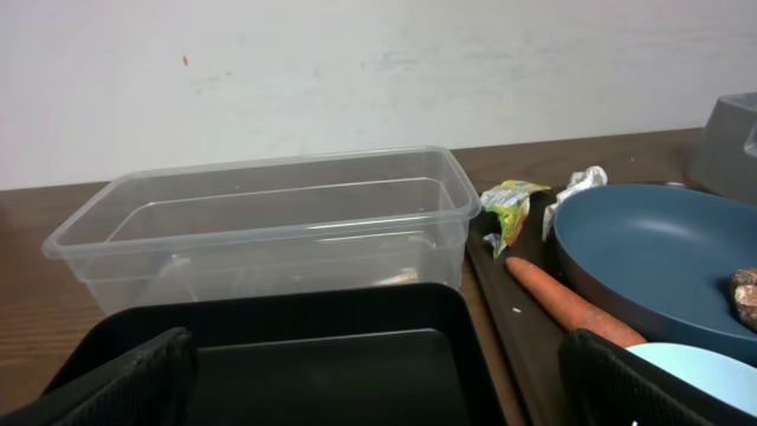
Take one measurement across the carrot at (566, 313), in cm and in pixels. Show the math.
Actual size ≈ 2.6 cm
Edges: (560, 324), (578, 296)
Apparent size = √((578 − 560)² + (324 − 296)²) = 33 px
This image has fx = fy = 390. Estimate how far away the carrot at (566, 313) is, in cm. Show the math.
Distance = focal length × actual size / apparent size = 390 × 2.6 / 33 = 30.7 cm
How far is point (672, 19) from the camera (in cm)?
55.7
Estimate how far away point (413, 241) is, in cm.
28.3
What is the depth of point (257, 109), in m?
0.567
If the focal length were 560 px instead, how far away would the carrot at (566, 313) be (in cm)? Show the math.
Distance = focal length × actual size / apparent size = 560 × 2.6 / 33 = 44.1 cm
